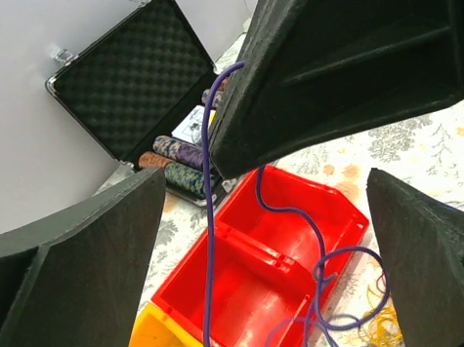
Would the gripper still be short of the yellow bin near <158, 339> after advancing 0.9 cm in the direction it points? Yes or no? yes
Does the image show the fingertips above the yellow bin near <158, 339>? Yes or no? yes
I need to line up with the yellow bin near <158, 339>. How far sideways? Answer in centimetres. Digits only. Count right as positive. -13.9
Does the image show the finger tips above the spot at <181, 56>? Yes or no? no
